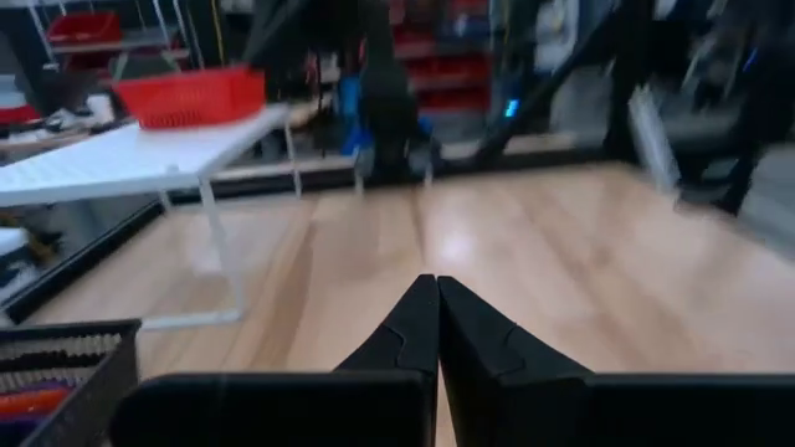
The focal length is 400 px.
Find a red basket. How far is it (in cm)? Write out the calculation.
Position in the image: (211, 97)
Endpoints: (188, 73), (195, 125)
Size in pixels = sqrt((195 - 188)^2 + (125 - 73)^2) = 52 px
True size ≈ 5.7 cm
Distance = focal length * true size / size in pixels = 400 * 5.7 / 52 = 43.8 cm
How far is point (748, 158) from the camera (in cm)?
63.2
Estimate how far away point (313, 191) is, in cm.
64.6
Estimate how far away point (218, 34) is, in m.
3.421
